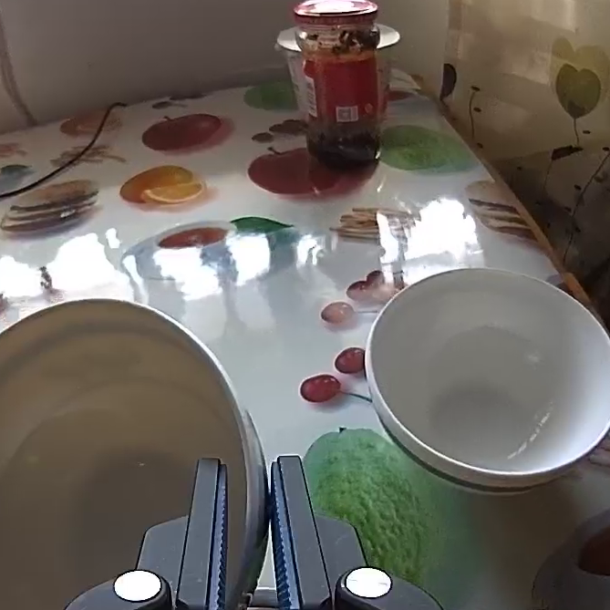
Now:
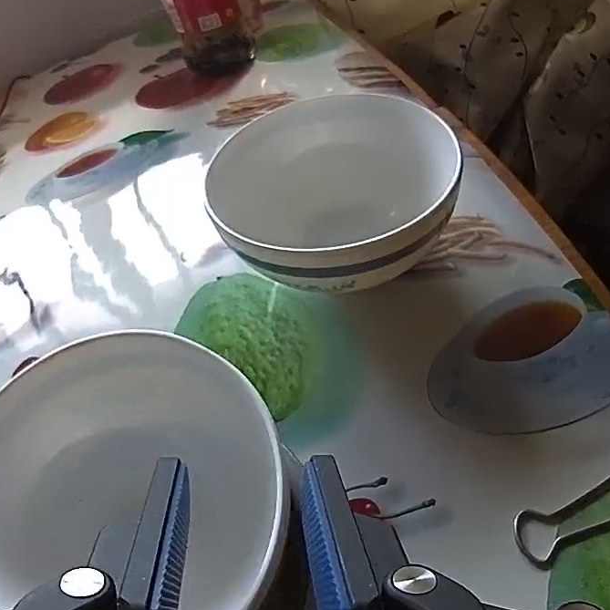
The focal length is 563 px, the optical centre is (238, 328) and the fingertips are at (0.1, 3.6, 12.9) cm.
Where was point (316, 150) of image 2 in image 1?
[477, 331]
